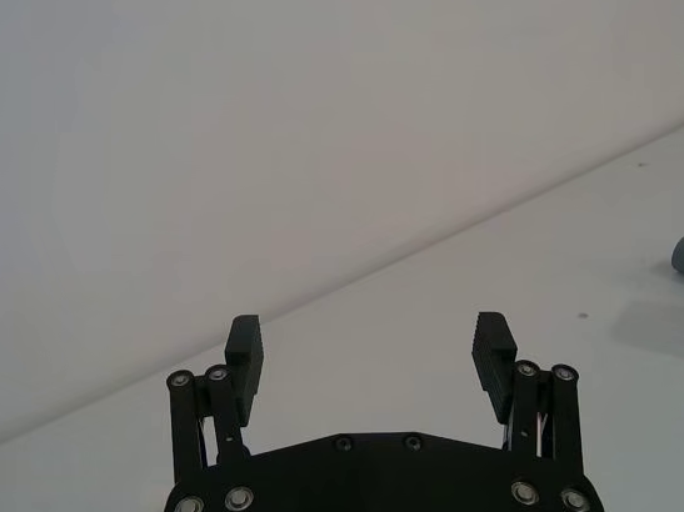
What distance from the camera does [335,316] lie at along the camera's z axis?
414 millimetres

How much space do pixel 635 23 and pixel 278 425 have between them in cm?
49.3

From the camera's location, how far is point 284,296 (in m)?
0.44

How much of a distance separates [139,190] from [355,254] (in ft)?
0.62

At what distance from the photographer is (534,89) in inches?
18.04

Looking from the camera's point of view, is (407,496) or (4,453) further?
(4,453)

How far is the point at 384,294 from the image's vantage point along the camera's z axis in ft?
1.39

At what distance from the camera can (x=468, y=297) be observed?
39.1 cm

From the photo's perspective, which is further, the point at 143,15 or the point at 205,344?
the point at 205,344

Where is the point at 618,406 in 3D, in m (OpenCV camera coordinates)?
(0.157, 0.086, 0.272)

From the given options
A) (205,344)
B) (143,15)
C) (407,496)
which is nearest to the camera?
(407,496)

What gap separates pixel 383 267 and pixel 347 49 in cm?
19.5

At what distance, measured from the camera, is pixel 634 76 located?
1.647 feet

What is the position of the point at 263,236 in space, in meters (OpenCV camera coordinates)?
(-0.064, -0.016, 0.404)

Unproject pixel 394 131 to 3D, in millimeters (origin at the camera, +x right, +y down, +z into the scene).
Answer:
(44, -104, 414)

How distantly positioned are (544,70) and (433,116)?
0.12 metres

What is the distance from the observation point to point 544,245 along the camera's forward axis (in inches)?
16.98

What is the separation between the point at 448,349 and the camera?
1.130 ft

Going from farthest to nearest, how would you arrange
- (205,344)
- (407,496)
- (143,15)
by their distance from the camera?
(205,344) > (143,15) > (407,496)

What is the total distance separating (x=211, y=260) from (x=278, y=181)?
0.08m

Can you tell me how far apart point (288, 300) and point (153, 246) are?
4.94 inches

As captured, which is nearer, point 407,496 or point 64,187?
point 407,496

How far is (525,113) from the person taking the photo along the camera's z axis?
1.525 ft
